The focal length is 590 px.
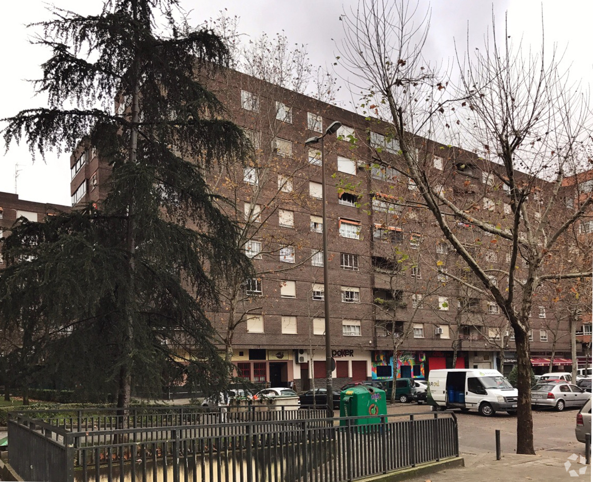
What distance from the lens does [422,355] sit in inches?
1960

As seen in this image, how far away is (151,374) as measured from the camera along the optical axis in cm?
959

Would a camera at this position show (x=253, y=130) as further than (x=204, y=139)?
Yes

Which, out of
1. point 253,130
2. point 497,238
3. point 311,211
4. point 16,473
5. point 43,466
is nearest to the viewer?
point 43,466

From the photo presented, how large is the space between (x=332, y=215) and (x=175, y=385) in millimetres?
31043

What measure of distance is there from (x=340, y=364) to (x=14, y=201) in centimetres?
3084

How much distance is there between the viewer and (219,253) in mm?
11328

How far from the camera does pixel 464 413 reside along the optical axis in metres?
27.2

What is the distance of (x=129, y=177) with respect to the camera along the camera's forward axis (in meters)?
10.1

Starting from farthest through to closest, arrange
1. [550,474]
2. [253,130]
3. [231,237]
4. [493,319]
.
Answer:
[493,319] → [253,130] → [231,237] → [550,474]

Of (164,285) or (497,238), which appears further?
(497,238)

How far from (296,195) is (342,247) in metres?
22.1

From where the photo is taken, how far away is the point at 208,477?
8625 millimetres

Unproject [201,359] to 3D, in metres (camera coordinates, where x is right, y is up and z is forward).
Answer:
(-1.81, -2.25, 11.21)

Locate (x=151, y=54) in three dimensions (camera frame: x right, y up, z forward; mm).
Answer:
(-2759, 3549, 11211)

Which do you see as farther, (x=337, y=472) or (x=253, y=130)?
(x=253, y=130)

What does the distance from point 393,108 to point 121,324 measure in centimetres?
690

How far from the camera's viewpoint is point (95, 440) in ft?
33.3

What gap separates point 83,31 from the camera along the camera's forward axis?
10828 millimetres

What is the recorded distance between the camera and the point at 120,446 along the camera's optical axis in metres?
5.95

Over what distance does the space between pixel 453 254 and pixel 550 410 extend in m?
8.97

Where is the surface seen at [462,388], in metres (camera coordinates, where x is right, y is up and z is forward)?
(7.72, -6.86, 27.39)

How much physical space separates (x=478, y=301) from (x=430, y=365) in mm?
11432
